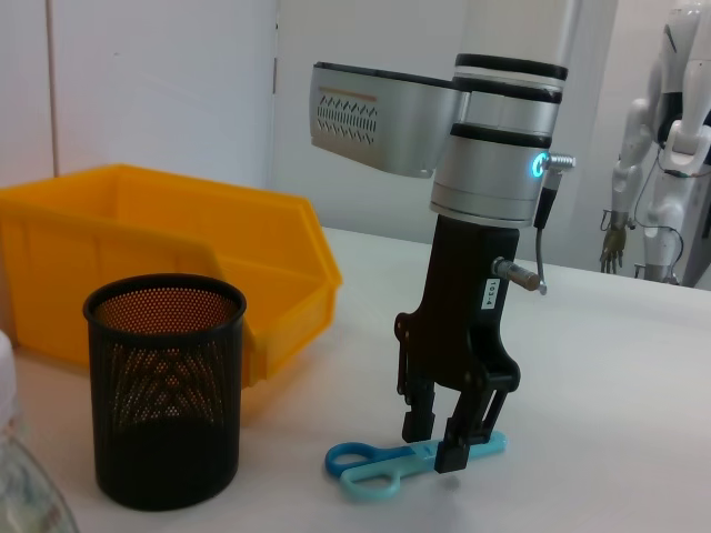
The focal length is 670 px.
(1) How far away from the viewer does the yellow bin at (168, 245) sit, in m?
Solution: 0.41 metres.
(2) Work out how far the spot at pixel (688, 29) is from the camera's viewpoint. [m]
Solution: 1.69 metres.
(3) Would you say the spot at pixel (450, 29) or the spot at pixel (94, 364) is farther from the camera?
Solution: The spot at pixel (450, 29).
